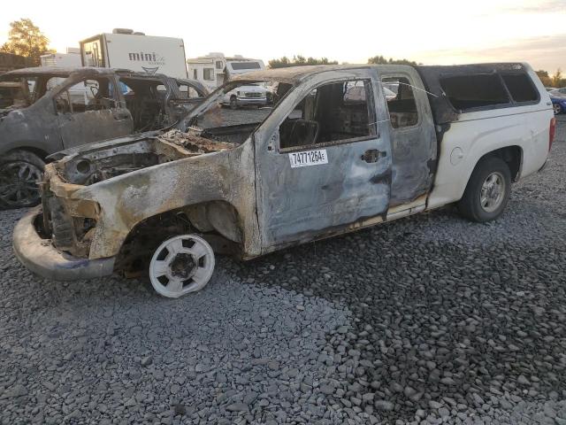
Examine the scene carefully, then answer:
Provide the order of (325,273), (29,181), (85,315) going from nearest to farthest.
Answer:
1. (85,315)
2. (325,273)
3. (29,181)

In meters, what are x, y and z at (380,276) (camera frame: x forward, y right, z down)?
(3.89, 0.85, 0.56)

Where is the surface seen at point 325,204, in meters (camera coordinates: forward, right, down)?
(3.84, 0.36, -0.07)

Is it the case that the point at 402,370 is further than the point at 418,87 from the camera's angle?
No

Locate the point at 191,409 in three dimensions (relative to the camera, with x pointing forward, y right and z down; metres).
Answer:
(2.43, -0.50, 1.07)

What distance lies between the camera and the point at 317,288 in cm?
372

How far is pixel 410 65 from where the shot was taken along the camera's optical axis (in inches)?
176

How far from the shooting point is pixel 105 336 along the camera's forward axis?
3082mm

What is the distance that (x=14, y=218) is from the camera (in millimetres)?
5473

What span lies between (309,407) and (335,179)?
6.43ft

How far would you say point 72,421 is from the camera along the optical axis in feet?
7.68

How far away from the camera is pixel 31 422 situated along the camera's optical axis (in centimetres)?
234

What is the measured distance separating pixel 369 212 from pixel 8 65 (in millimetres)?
18745

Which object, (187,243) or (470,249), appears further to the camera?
(470,249)

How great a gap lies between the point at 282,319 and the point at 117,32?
1512 centimetres

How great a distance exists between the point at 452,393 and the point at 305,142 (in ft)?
9.00

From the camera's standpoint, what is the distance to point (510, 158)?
5.31m

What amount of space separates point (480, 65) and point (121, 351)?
4.64 metres

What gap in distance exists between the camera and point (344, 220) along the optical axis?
400cm

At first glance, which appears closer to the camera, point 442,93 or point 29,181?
point 442,93

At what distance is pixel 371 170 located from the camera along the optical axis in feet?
13.1

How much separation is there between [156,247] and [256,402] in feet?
5.07

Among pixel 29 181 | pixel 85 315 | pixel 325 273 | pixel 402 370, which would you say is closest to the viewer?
pixel 402 370
